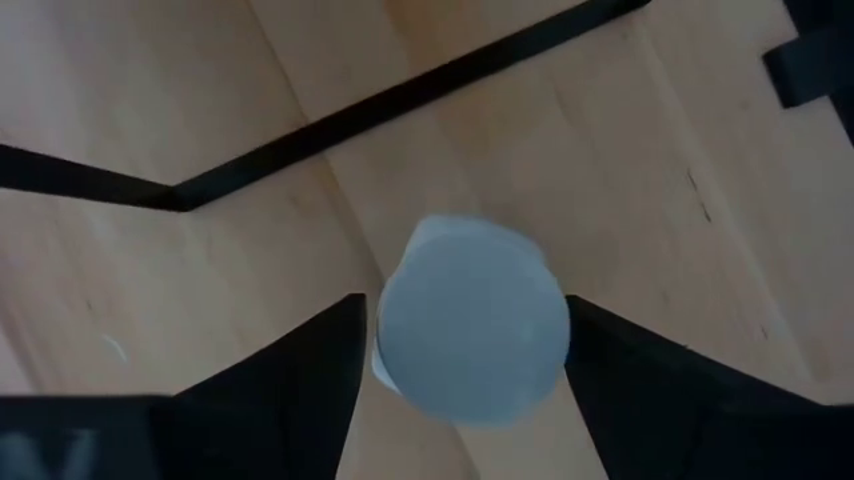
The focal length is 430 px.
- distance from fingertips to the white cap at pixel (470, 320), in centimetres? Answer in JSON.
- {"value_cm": 2.4}
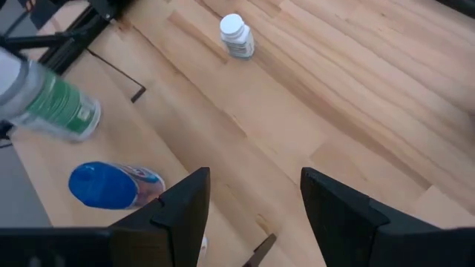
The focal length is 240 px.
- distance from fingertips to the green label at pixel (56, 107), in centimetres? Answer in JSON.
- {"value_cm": 25.0}
